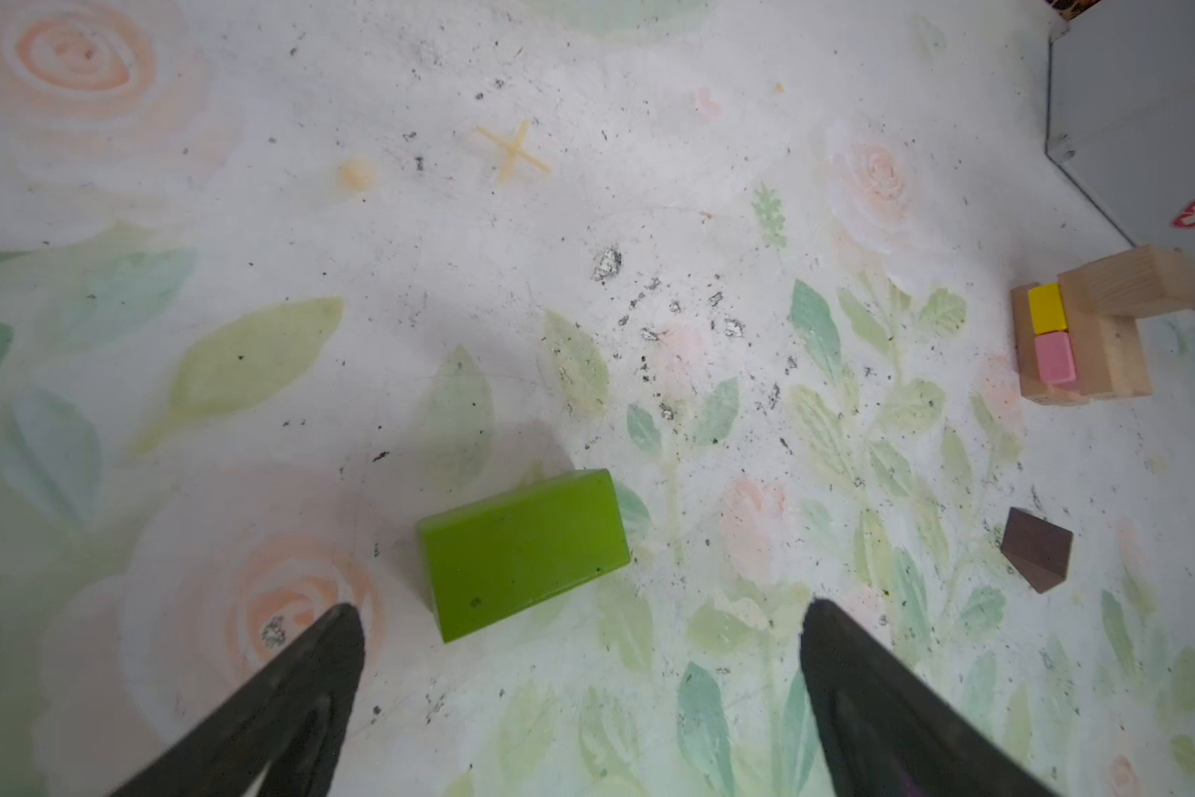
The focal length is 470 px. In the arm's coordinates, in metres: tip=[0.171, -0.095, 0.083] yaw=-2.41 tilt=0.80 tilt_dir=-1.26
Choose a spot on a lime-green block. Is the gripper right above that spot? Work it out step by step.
Lime-green block: at (523, 551)
Where the gripper would land: (517, 590)
Gap right in the picture ≈ 0.001 m
Gap up in the picture ≈ 0.010 m
Picture right, in the arm's axes = (cos(yaw), sin(yaw)) = (cos(-2.41), sin(-2.41)) = (-0.744, -0.668)
Picture up, in the arm's axes = (-sin(yaw), cos(yaw)) = (0.668, -0.744)
Move = gap right × picture right + gap up × picture up = 0.001 × (-0.744, -0.668) + 0.010 × (0.668, -0.744) = (0.006, -0.008) m
New position = tip + move = (0.171, -0.095) + (0.006, -0.008) = (0.177, -0.103) m
Distance to move = √(0.006² + (-0.008)²) = 0.010 m
Lined up (within 0.02 m)? 0.010 < 0.02, so yes
